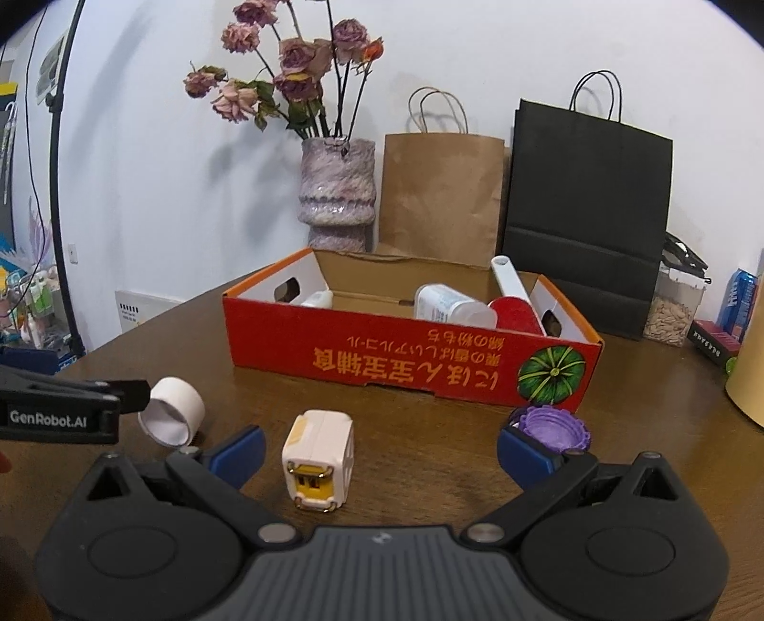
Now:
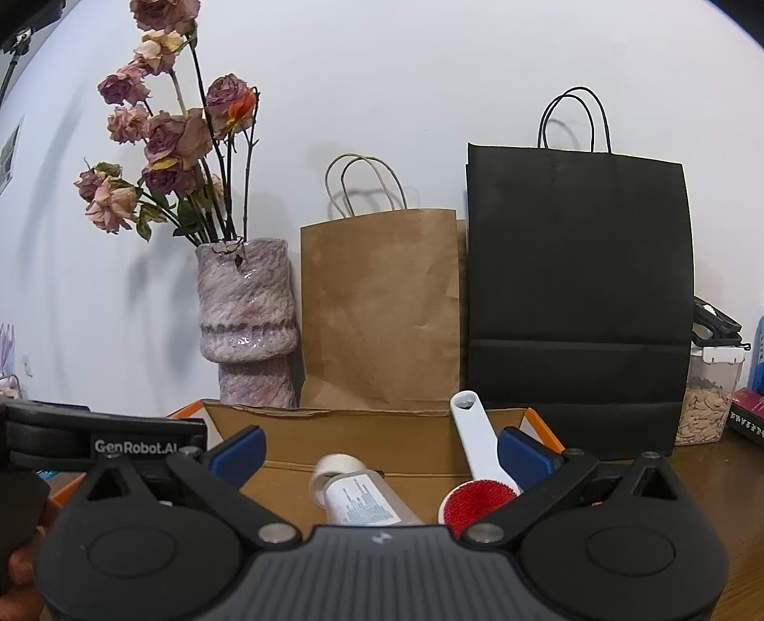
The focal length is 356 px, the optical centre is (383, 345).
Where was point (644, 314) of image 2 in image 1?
[627, 233]
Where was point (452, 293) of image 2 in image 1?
[496, 196]
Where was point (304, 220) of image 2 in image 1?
[388, 129]
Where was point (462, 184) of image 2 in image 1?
[510, 122]
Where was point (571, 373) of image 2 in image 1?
[571, 261]
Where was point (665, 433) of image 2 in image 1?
[635, 320]
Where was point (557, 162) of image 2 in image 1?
[581, 122]
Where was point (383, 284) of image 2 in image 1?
[448, 182]
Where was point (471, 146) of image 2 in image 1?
[522, 100]
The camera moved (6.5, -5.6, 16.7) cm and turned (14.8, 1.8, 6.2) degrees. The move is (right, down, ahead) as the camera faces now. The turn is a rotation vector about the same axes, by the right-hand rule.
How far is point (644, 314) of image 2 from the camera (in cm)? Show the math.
Match in image 1: (627, 233)
Lens distortion: too large to triangulate
Depth by eye ≈ 28.5 cm
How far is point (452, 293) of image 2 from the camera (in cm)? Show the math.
Match in image 1: (496, 196)
Lens distortion: too large to triangulate
Depth by eye ≈ 38.3 cm
